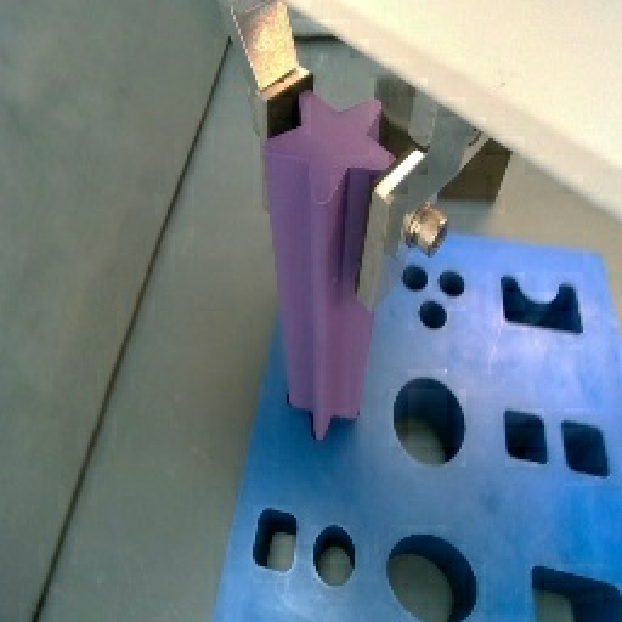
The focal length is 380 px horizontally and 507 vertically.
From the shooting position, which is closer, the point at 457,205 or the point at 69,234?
the point at 69,234

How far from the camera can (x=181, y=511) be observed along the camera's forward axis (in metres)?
0.268

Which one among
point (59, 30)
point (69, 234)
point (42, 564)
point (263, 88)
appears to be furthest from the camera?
point (59, 30)

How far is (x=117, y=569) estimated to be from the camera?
0.255 meters

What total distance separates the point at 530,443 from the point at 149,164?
0.376 metres

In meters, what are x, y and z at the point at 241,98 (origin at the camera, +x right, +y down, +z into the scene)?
(-0.078, -0.203, 0.475)

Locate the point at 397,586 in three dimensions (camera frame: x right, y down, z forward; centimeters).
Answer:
(5.8, 12.7, 23.4)

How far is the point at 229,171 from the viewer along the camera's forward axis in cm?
41.8

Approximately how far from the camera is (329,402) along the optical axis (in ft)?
0.655

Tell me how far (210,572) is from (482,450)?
7.19 inches

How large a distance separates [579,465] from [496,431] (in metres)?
0.061

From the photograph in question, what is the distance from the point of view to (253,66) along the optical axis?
0.120 m

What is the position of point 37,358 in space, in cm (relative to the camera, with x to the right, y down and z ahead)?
(-19.5, 2.5, 27.6)

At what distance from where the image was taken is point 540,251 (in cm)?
28.2

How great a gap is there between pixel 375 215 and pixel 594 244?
0.339 meters

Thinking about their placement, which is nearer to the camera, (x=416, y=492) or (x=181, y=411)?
(x=416, y=492)

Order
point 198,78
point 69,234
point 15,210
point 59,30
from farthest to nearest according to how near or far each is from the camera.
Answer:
point 198,78 → point 59,30 → point 69,234 → point 15,210

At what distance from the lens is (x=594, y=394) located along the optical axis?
232 mm

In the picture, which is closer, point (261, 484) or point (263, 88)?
point (263, 88)

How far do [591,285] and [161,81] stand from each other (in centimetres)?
43.1

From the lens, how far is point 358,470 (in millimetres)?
223

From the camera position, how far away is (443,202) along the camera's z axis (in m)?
0.379

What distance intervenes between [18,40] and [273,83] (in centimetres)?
32.1
